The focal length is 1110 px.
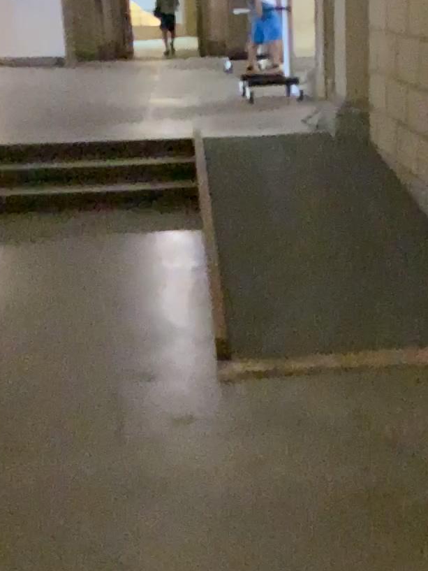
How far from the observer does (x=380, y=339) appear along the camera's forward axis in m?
4.67

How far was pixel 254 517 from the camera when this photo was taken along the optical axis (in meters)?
3.18

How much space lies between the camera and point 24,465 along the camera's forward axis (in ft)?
11.9

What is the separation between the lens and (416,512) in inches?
124

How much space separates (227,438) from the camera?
3.76 meters
